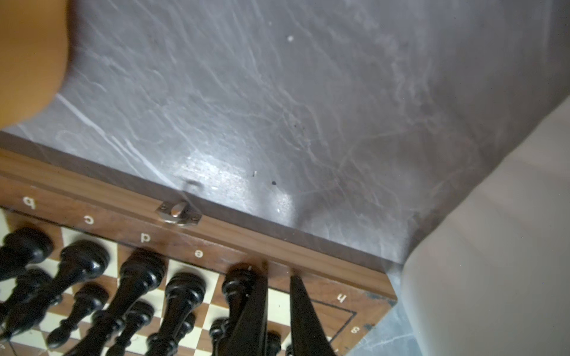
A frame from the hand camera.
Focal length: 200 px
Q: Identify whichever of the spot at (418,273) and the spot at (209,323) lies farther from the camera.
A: spot at (209,323)
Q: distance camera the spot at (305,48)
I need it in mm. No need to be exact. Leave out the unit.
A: 71
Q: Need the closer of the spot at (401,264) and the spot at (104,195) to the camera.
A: spot at (104,195)
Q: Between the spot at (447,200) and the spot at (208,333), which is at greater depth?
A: spot at (208,333)
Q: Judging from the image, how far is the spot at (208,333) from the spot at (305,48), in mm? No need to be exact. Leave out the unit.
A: 158
